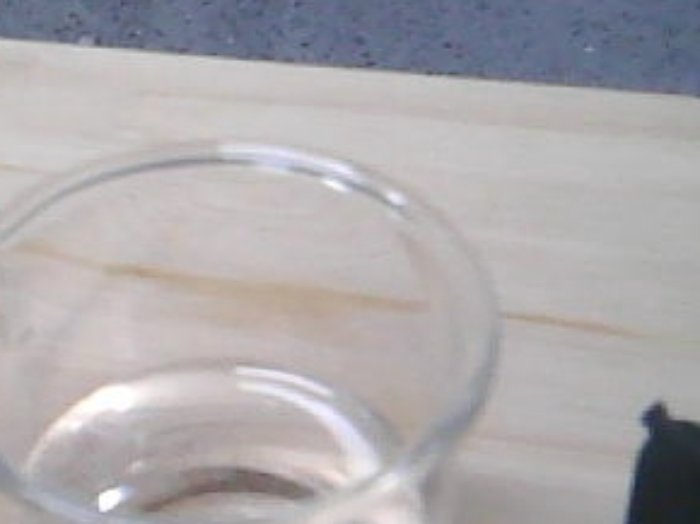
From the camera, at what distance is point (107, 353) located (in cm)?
17.8

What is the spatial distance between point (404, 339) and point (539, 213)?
4.0cm

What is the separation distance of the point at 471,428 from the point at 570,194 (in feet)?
0.209

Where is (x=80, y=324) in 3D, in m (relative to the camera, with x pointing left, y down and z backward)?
(0.042, 0.010, -0.184)

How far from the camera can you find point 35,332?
182 mm

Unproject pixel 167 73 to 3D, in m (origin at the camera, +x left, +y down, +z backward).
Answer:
(0.038, -0.040, -0.245)

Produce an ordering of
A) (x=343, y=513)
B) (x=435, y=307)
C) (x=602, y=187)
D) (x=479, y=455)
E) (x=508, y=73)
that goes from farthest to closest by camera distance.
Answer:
(x=508, y=73), (x=602, y=187), (x=435, y=307), (x=479, y=455), (x=343, y=513)

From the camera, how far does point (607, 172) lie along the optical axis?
220mm

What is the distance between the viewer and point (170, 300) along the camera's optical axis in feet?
0.620

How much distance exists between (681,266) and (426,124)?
57 mm

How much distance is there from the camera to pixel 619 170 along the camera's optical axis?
0.221 metres

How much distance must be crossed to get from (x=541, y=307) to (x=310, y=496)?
0.186ft

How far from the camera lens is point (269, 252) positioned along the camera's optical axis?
20.0cm

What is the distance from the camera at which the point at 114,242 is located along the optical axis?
0.658 ft

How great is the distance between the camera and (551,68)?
0.286 meters

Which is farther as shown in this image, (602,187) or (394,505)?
(602,187)

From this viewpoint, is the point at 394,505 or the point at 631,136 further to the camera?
the point at 631,136

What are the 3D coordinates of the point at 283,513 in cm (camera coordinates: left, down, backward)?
(0.8, 2.8, -13.4)

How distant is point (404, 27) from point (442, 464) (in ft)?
0.533

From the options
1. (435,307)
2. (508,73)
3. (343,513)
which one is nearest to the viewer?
(343,513)

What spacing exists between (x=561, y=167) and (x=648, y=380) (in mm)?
54

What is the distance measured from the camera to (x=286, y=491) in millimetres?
154

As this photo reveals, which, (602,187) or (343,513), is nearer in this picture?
(343,513)
